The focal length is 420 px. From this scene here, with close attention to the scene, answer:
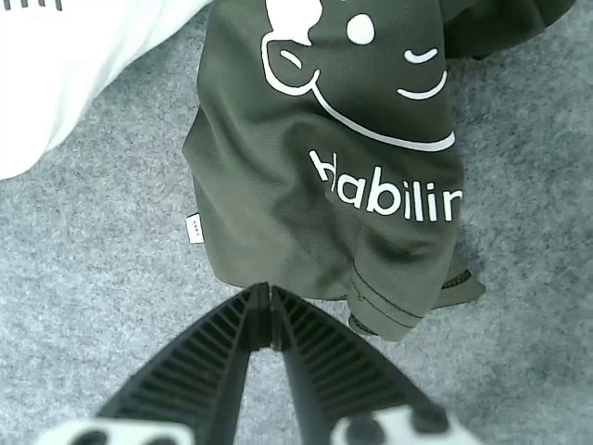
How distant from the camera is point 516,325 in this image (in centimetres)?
21.2

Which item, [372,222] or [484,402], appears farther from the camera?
[484,402]

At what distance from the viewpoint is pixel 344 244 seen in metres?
0.17

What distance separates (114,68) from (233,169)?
0.05m

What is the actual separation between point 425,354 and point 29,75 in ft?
0.68

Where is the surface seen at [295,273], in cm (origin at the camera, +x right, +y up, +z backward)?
(0.3, -2.3, -17.6)

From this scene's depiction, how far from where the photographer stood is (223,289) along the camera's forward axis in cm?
19.6

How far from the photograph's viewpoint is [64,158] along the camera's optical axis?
0.591 ft

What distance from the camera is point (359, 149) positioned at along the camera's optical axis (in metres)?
0.15

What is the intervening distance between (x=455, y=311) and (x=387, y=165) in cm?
9.8

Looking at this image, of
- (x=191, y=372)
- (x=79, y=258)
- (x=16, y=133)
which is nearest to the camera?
(x=191, y=372)

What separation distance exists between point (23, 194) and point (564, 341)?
0.882ft

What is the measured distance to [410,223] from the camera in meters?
0.15

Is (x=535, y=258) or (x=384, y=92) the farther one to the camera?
(x=535, y=258)

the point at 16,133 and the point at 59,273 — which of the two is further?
the point at 59,273

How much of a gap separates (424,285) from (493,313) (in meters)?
0.07

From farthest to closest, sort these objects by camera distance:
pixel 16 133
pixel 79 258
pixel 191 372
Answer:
pixel 79 258, pixel 16 133, pixel 191 372

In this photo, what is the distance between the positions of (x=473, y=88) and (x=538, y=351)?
141 millimetres

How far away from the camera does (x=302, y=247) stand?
0.17 metres

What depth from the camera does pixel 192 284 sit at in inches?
7.67

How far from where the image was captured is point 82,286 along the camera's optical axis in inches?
7.62

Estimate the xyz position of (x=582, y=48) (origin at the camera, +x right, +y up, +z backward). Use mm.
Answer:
(116, 67, -165)

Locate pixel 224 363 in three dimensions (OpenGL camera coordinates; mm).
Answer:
(-14, -32, -94)
